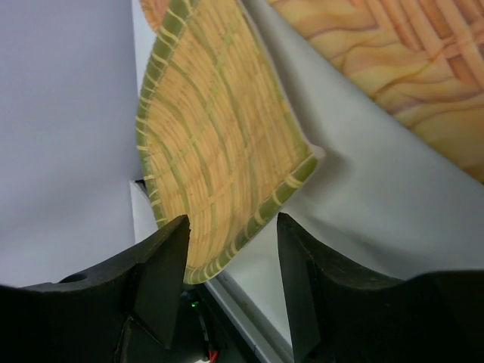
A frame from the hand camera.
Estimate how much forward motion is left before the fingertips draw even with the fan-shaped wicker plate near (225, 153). about 6.2 cm
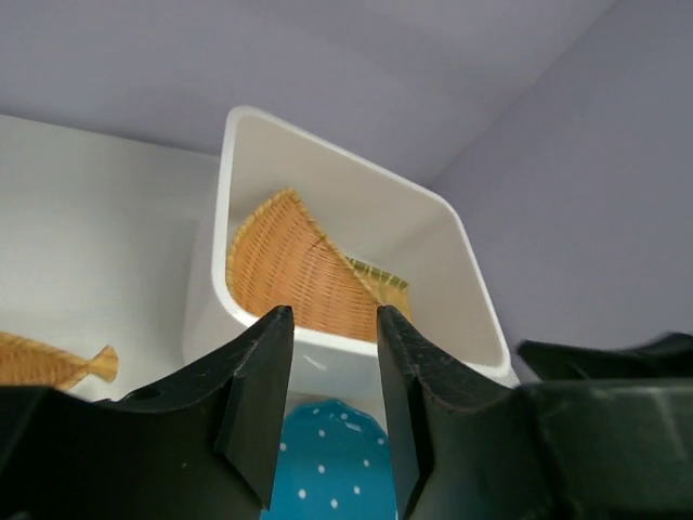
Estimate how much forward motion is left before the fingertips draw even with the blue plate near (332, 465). about 3.7 cm
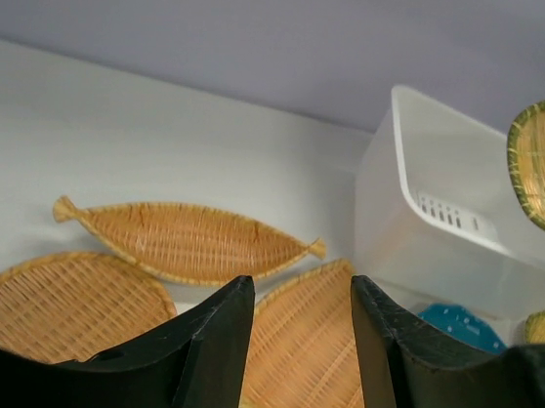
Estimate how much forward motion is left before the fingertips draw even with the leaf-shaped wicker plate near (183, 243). about 19.6 cm
